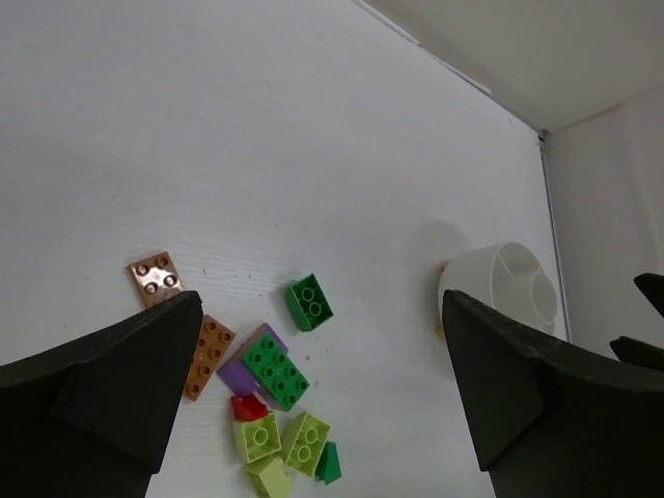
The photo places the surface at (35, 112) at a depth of 11.9 inches.
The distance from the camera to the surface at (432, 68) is 25.8 inches.
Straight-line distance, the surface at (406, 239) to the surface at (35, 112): 15.6 inches.
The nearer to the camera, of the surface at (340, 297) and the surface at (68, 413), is the surface at (68, 413).
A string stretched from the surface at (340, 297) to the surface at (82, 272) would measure 9.5 inches.
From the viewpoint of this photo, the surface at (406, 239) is 20.7 inches away.
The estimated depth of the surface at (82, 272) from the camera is 11.8 inches.
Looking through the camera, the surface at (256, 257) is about 15.3 inches away.
